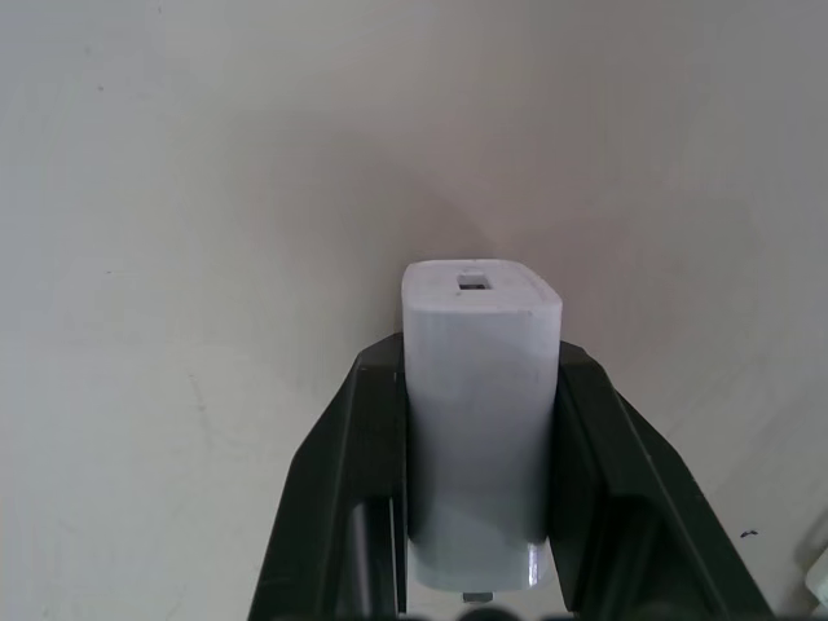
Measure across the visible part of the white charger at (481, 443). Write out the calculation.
Physical size ≈ 5.2 cm
Opposite edges: (481, 260), (481, 591)
Apparent size = 591 − 260 = 331 px
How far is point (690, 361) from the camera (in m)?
0.10
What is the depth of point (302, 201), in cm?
9.3
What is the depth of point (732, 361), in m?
0.11
